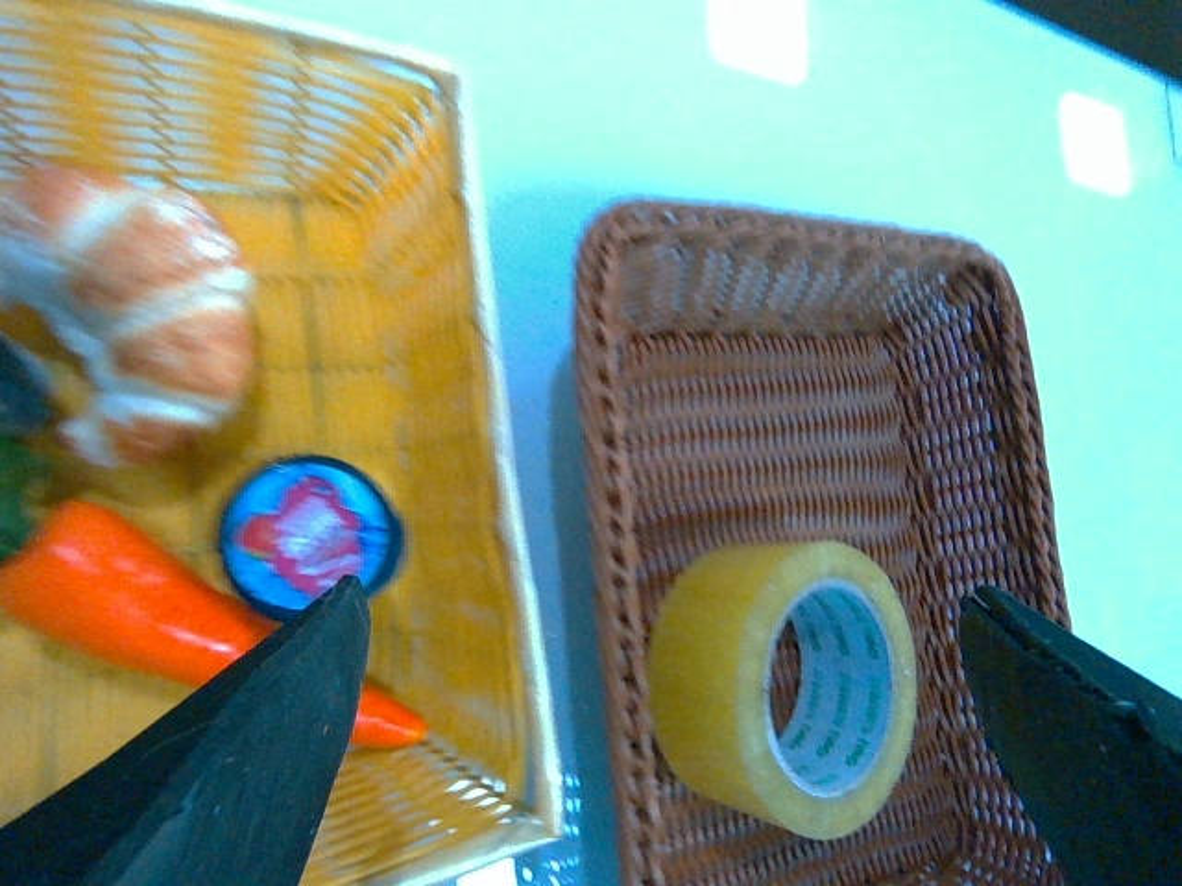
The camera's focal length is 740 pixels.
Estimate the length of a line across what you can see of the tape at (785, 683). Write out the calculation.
Physical size ≈ 10.0 cm
Edges: (782, 545), (782, 826)
Apparent size = 826 - 545 = 281 px
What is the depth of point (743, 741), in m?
0.254
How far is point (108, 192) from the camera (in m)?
0.226
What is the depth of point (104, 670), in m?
0.247
